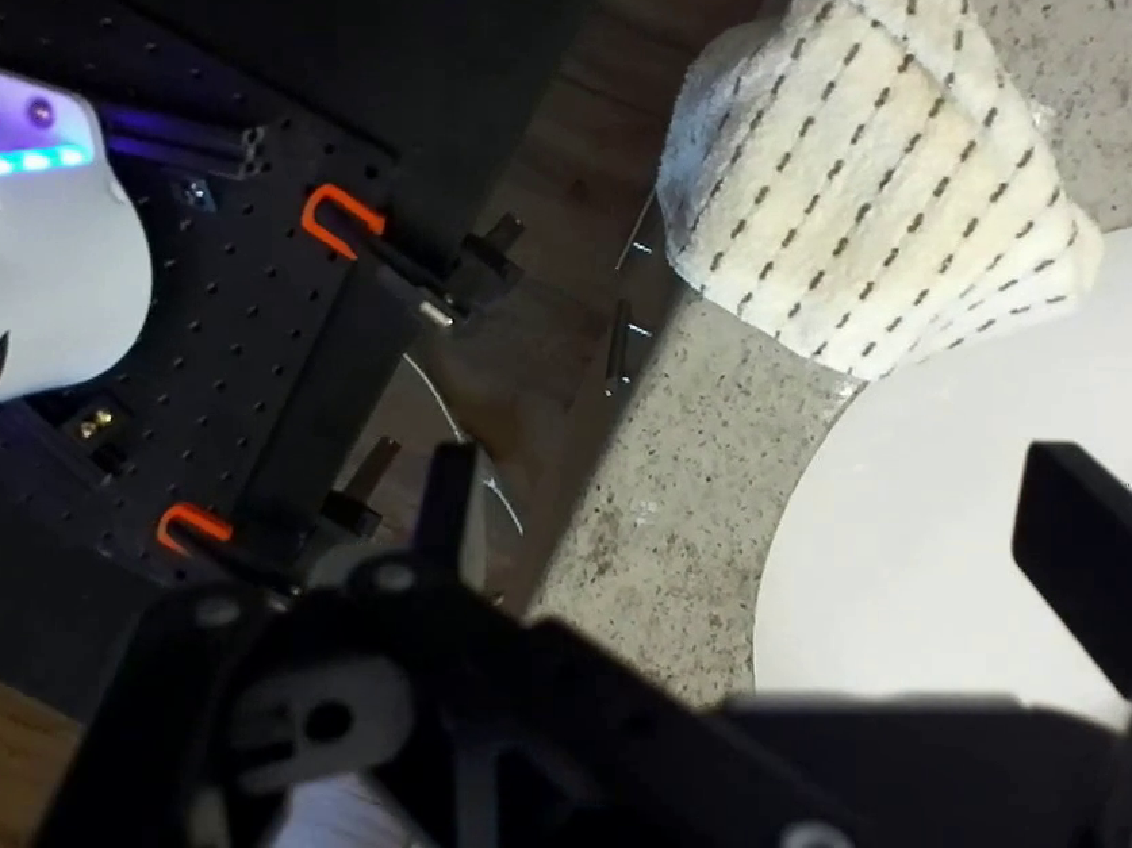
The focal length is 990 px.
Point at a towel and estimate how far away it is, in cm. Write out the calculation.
Location: (881, 230)
Edges: (669, 236), (996, 56)
Apparent span = √((996 − 669)² + (236 − 56)²) = 373 px
Actual span ≈ 16.5 cm
Distance = focal length × actual span ÷ apparent span = 990 × 16.5 ÷ 373 = 43.8 cm
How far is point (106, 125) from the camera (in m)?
0.50
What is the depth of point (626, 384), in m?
0.52
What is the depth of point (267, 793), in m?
0.11
